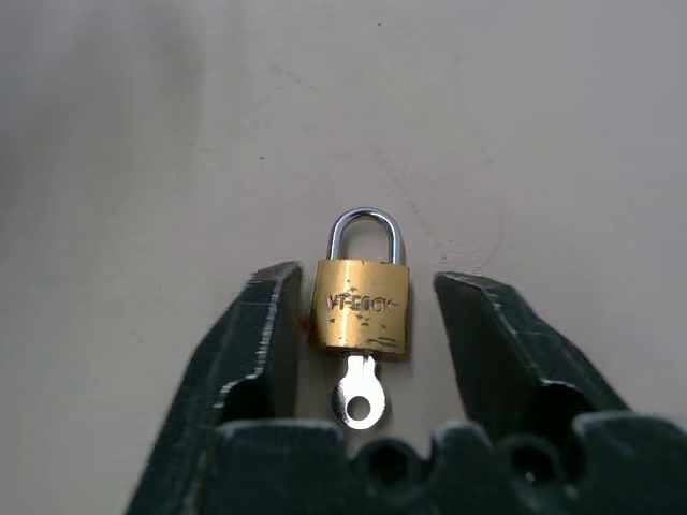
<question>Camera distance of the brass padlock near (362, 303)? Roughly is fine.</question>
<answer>Approximately 10 centimetres.</answer>
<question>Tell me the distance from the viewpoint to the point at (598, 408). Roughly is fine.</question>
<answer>Its depth is about 6 centimetres.</answer>
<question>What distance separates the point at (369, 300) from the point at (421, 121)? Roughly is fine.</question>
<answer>Close to 6 centimetres.</answer>
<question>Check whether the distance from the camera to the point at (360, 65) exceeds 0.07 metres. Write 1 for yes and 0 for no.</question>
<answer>1</answer>
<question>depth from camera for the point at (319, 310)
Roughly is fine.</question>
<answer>That's 10 centimetres.</answer>
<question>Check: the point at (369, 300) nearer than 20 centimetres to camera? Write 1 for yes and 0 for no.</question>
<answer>1</answer>
